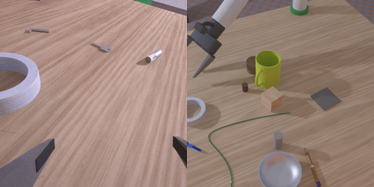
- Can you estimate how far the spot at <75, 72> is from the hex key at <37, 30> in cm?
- They're about 16.2cm apart.
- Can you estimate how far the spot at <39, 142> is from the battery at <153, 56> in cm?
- They're about 25.9cm apart.
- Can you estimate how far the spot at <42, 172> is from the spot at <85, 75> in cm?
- They're about 15.8cm apart.
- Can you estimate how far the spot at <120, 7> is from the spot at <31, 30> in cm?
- They're about 36.4cm apart.
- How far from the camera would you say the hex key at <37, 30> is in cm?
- Roughly 37.4cm.
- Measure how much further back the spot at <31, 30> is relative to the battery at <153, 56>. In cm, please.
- My estimate is 4.9cm.
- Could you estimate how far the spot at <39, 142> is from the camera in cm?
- That's 18.5cm.
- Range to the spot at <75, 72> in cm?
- Estimated at 28.1cm.
